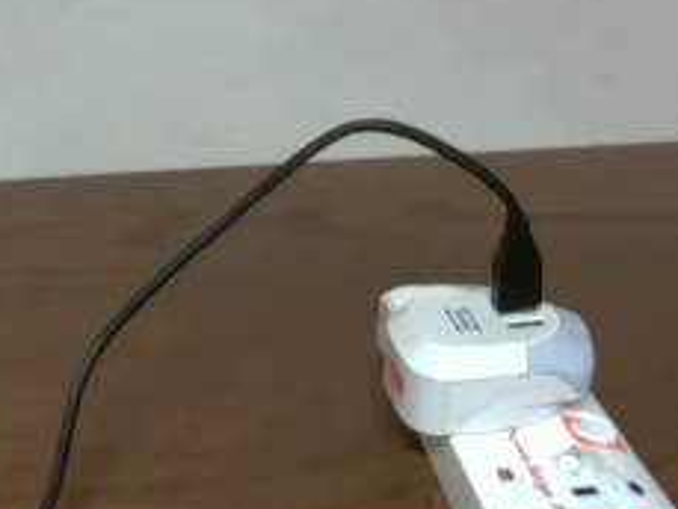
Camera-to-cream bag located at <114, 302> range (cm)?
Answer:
no cream bag in this image
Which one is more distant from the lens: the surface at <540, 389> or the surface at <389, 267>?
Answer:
surface at <389, 267>
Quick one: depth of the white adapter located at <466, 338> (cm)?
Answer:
34.9
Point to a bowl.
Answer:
bowl not found
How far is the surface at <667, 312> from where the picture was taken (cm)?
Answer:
48.7
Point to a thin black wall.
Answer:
not in view
